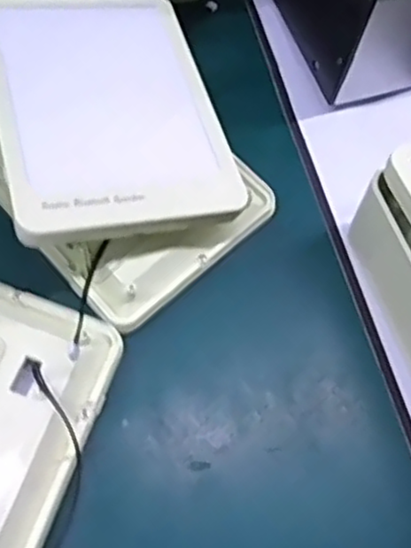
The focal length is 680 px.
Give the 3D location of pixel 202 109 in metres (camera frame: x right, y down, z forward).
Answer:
(-0.001, -0.078, 0.315)

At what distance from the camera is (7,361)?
0.27 meters

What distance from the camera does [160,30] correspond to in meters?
0.33

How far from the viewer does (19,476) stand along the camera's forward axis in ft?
0.85

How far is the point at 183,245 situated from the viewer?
30.7 cm

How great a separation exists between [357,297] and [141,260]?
10.1 cm

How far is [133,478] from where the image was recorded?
279 millimetres

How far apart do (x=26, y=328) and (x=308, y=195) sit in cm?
15.0

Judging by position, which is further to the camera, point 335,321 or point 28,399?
point 335,321

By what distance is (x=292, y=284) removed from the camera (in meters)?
0.32

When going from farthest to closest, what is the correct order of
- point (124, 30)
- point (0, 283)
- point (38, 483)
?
point (124, 30)
point (0, 283)
point (38, 483)

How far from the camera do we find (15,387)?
0.27m

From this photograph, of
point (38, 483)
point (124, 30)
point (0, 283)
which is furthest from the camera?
point (124, 30)

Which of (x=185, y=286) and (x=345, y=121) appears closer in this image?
(x=185, y=286)

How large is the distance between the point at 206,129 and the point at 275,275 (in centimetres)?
7.6

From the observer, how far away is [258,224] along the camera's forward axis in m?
0.32

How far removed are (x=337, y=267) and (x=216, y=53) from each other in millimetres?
138

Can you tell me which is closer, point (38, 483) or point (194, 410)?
point (38, 483)

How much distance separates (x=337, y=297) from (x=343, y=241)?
0.091 ft

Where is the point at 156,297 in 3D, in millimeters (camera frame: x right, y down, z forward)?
(-22, 10, 298)

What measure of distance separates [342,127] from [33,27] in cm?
16.3

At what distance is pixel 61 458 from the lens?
26.7 cm

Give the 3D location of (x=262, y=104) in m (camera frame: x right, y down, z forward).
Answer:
(0.030, -0.091, 0.358)
